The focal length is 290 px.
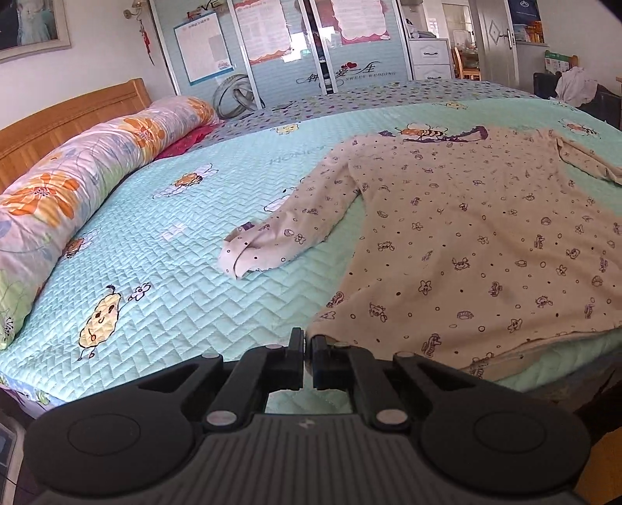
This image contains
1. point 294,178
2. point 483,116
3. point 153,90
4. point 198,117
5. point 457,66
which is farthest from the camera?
point 457,66

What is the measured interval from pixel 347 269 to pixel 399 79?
254.8cm

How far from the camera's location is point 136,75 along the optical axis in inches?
59.42

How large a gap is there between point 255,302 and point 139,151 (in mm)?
897

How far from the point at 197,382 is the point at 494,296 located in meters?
0.22

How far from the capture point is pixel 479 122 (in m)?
0.59

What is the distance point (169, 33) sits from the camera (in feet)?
5.74

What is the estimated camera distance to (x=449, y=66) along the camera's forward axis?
1.92 m

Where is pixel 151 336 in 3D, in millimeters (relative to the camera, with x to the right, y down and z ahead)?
(-161, 76, 264)

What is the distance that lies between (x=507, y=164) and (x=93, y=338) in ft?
2.11

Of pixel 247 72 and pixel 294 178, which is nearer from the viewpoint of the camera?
pixel 294 178

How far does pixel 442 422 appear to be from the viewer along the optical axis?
5.4 centimetres

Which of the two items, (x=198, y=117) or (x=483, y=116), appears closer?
(x=483, y=116)

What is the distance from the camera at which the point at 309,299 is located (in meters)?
0.26

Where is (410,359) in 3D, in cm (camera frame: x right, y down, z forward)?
(3.6, 3.3, 9.2)

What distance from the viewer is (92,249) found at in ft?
1.64

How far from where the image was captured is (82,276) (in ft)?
1.37

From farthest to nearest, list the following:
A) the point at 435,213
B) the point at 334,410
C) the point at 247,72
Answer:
the point at 247,72
the point at 435,213
the point at 334,410

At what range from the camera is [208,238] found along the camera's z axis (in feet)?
1.35

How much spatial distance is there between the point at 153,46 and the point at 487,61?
11.274ft

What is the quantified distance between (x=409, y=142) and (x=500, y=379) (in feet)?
1.57

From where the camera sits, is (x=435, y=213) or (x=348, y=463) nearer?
(x=348, y=463)

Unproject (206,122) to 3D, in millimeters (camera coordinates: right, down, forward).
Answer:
(-548, -774, 1385)
